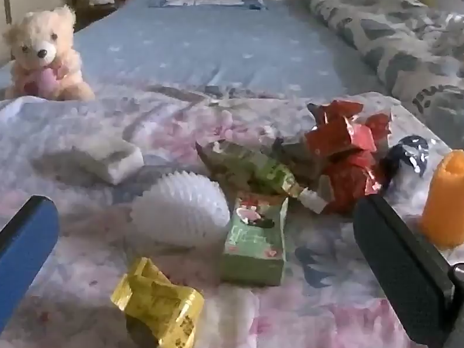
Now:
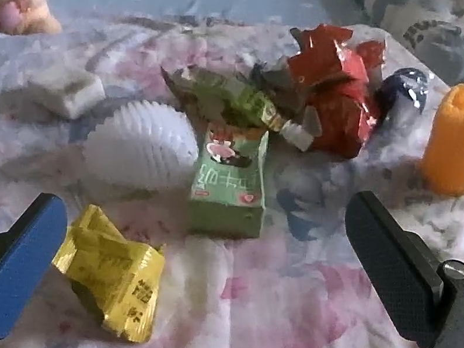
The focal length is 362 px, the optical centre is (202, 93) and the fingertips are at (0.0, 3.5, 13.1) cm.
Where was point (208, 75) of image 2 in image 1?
[235, 148]
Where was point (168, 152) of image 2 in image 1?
[205, 215]
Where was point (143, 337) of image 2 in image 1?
out of view
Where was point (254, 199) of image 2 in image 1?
[277, 253]
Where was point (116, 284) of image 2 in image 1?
[167, 319]
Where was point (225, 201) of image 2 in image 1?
[252, 255]
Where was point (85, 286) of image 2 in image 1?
[141, 321]
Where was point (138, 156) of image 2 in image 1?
[179, 218]
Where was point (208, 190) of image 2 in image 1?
[238, 246]
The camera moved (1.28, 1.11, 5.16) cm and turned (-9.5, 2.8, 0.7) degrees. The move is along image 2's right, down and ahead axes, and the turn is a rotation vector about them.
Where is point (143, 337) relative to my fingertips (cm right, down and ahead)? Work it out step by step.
In image 1: out of view, so can't triangulate
Depth by eye ≈ 16.2 cm
Right of the camera ≈ -3.2 cm
Down from the camera ≈ 13.3 cm
From the fingertips = (right, down, depth) - fingertips = (-3.2, 13.3, 16.2) - (0.0, 3.5, 13.1) = (-3.2, 9.8, 3.1) cm
Would the fingertips close on that exact spot? no
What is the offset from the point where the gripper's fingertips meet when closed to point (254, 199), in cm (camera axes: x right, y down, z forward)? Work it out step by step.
In image 1: (277, 253)
Lens distortion: too large to triangulate
Depth by eye ≈ 21.5 cm
Right of the camera ≈ 3.2 cm
Down from the camera ≈ 6.5 cm
From the fingertips = (right, down, depth) - fingertips = (3.2, 6.5, 21.5) - (0.0, 3.5, 13.1) = (3.2, 3.0, 8.4) cm
Would the fingertips close on that exact spot? no
